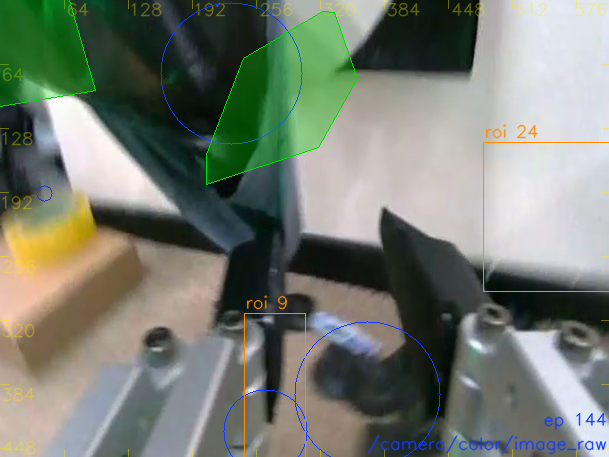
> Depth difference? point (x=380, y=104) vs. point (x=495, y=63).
6.0 centimetres
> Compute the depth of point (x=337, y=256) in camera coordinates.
50.6 centimetres
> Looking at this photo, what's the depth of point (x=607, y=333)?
38.4 centimetres
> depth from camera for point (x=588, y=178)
35.4 centimetres
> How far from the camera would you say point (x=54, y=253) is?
55.2 centimetres
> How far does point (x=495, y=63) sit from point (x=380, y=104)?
11.4 centimetres
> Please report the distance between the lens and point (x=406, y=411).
35.0 centimetres
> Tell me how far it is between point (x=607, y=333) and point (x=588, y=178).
12.5 centimetres
